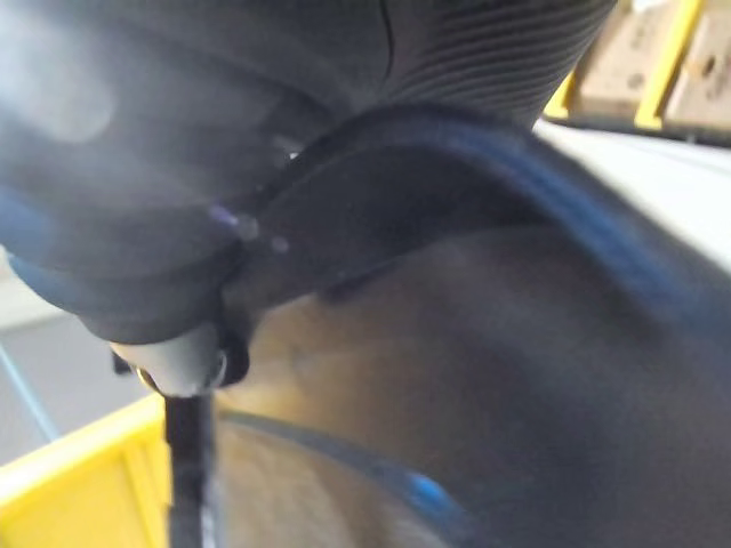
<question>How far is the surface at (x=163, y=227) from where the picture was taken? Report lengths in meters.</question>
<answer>0.092 m or so.</answer>
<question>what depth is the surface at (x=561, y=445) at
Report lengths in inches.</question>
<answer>It's 4.0 in away.</answer>
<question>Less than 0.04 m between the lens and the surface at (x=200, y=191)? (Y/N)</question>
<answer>N</answer>
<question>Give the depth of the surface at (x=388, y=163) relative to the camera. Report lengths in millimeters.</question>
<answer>Close to 88 mm.</answer>
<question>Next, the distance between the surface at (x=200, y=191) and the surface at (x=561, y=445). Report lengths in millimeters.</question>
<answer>About 123 mm, straight-line.</answer>
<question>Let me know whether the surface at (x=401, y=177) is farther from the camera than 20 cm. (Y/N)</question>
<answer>N</answer>
